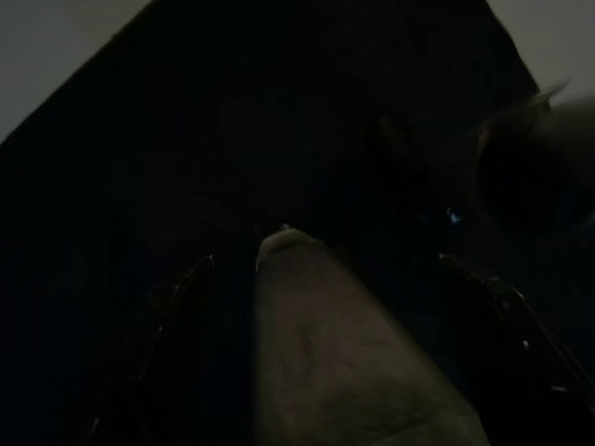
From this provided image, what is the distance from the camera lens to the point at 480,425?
8.4 centimetres

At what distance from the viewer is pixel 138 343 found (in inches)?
2.73

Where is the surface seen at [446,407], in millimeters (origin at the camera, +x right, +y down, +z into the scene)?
(37, 45, 91)

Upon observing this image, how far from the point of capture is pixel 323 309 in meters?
0.145

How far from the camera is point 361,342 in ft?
0.406

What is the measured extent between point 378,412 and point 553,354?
49 millimetres

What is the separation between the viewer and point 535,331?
0.071 m

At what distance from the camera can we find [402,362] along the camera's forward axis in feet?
0.376

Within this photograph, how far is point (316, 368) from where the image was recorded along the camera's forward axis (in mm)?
115

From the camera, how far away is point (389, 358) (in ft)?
0.382

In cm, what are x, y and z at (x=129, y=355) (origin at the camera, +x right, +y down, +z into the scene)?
(-3.1, 2.4, 6.7)

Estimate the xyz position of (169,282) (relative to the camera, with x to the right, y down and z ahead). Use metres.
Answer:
(-0.029, 0.013, 0.084)

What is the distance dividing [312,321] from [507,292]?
0.243 ft

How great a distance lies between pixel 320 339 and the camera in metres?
0.127

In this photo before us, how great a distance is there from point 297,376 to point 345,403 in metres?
0.019
